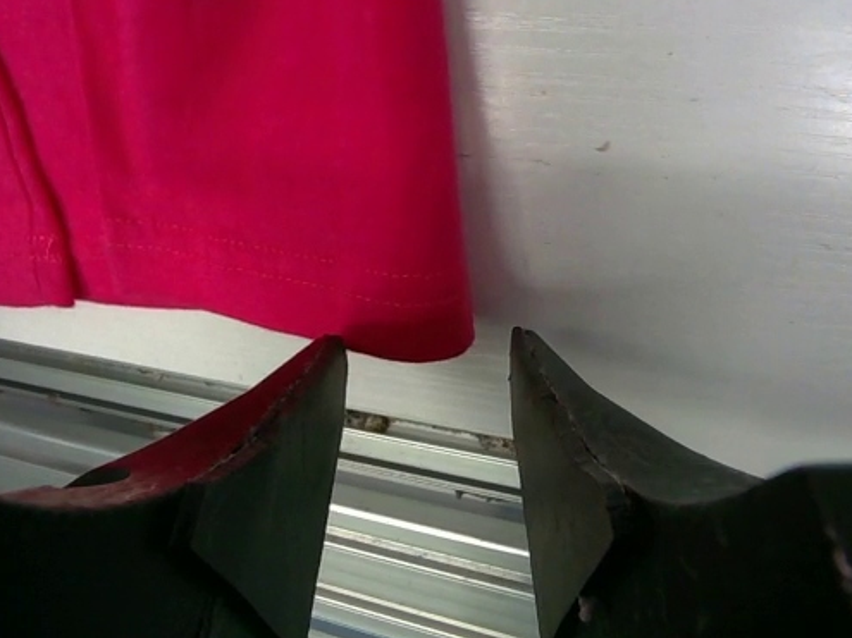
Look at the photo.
Input: What's the distance from my viewpoint to the red cloth at (x=174, y=57)?
[A] 48 centimetres
[B] 22 centimetres
[C] 15 centimetres
[D] 33 centimetres
Output: C
Input: Work out how far left or right the red cloth at (x=174, y=57) is from the claw.
[A] right 6 centimetres
[B] left 6 centimetres
Output: B
